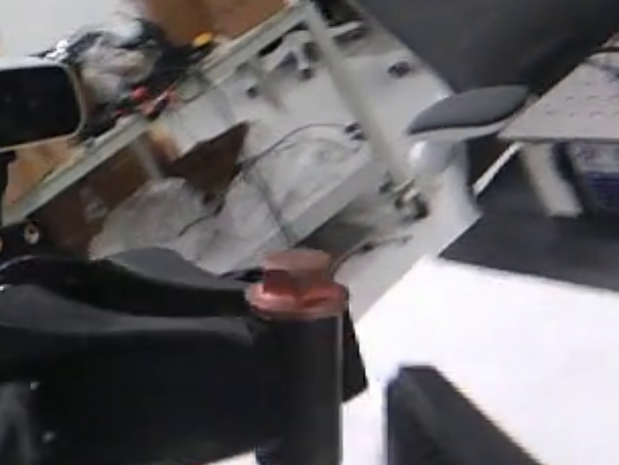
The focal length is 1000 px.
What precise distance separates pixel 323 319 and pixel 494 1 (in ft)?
5.234

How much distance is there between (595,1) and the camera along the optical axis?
175.3cm

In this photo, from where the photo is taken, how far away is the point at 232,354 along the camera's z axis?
19.3 centimetres

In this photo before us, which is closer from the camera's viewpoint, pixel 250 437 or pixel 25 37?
pixel 250 437

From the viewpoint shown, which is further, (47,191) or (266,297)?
(47,191)

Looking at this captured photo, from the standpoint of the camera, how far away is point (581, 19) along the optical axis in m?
1.742

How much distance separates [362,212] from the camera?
283.0 cm

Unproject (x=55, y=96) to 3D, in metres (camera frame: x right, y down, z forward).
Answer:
(-0.074, -0.040, 0.284)

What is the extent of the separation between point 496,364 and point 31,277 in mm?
546

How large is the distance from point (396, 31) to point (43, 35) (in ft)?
7.235

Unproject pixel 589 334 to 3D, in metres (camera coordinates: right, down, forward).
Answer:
(0.191, 0.069, 0.729)

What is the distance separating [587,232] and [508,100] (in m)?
0.526

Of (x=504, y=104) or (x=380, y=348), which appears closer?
(x=380, y=348)

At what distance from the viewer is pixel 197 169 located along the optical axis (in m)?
3.063

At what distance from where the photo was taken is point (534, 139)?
90.2cm

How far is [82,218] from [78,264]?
2765 mm

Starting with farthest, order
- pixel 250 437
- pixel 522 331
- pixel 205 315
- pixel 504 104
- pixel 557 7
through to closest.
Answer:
pixel 557 7, pixel 504 104, pixel 522 331, pixel 205 315, pixel 250 437

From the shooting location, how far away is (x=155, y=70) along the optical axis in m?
2.637

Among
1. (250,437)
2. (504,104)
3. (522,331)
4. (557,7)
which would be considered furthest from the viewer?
(557,7)

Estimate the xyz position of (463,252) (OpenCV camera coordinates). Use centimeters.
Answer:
(13.8, 1.7, 93.0)

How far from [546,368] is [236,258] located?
1901mm

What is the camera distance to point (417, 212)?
2656 mm

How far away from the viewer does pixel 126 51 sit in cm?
260.5
